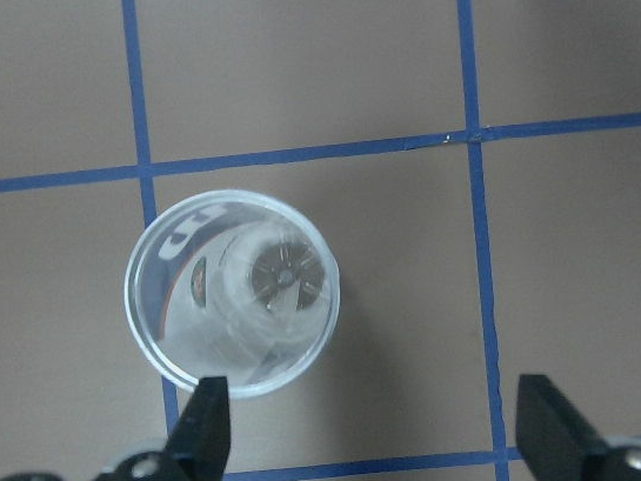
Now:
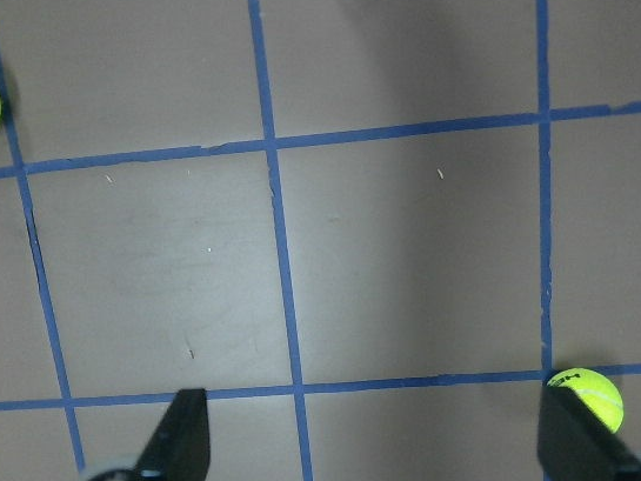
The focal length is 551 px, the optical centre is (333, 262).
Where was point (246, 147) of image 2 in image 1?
out of view
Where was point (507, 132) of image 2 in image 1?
[459, 476]
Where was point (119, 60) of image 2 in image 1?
[5, 391]
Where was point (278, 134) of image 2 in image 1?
hidden
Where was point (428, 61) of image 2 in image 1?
[363, 397]
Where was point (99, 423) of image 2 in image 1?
out of view
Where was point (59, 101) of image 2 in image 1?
out of view
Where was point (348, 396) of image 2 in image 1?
out of view
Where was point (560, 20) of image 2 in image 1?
[509, 353]
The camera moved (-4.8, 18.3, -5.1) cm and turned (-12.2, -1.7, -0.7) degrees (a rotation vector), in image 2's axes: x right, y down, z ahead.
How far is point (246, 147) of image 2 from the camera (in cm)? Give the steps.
Match in image 1: out of view, so can't triangulate
Estimated depth ≈ 49.6 cm
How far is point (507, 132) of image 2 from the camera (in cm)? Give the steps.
Match in image 1: (459, 476)
Lens distortion: small
With the camera's turn undone = (459, 476) rotated by (12.2, 1.7, 0.7) degrees = (467, 352)
Disparity in y = 352 - 132 = 220 px
Pixels from centre = 352 - 262 = 90 px
Depth = (focal length * move down - pixels from centre * move ahead) / disparity = (551 * 18.3 - 90 * (-5.1)) / 220 = (10083.3 - (-459)) / 220 = 10542.3 / 220 = 47.9 cm
